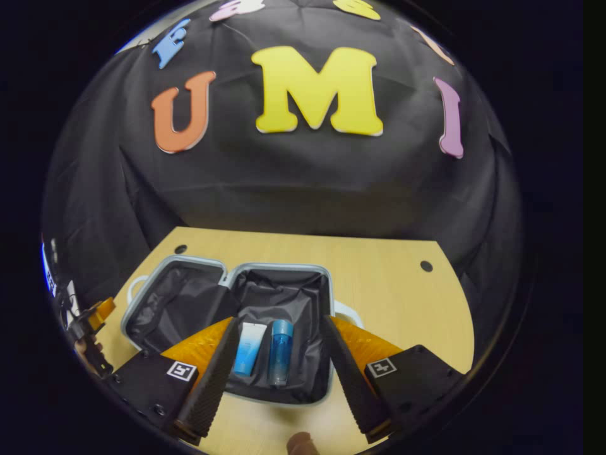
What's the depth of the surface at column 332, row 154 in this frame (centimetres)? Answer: 52.4 cm
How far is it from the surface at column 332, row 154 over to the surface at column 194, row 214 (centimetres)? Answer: 59.3 cm
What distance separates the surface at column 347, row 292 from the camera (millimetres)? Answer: 453 mm
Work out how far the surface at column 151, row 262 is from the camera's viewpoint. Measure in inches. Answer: 20.5 in
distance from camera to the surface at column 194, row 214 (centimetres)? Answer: 72.3 cm
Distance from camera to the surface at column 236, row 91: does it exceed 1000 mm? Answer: no
